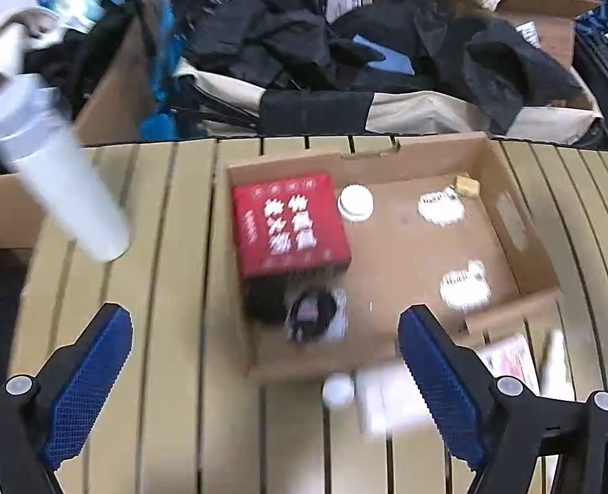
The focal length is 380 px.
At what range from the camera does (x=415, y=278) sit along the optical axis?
39.3cm

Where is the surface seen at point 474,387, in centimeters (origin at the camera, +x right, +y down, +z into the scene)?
(4.0, 3.3, 7.7)

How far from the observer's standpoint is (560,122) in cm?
51.7

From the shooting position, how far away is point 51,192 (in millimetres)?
269

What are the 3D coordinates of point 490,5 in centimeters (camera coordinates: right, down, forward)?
(33.7, -39.9, 49.6)

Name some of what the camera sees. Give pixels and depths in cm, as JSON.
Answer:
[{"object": "white sticker", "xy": [439, 205], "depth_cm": 43.5}, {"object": "little white cap", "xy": [338, 391], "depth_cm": 33.1}, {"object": "red box", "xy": [287, 223], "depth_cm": 38.0}, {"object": "slatted table", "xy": [168, 281], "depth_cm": 38.3}, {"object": "tall white bottle", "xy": [64, 177], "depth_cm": 26.8}, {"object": "small tan block", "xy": [467, 183], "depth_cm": 43.7}]

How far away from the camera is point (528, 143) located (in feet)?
1.641

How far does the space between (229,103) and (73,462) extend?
526 mm

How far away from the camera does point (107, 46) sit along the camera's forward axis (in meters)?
0.507

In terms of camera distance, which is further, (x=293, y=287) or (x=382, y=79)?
(x=382, y=79)

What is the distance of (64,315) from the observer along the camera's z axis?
0.356m

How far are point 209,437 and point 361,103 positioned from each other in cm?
46.2

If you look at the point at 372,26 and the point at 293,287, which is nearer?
the point at 293,287

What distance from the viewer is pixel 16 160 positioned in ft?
0.740

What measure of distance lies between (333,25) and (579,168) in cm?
53.1

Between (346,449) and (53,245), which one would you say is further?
(53,245)

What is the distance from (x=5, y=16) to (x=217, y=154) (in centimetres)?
48.9

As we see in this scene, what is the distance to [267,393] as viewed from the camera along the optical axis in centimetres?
33.8
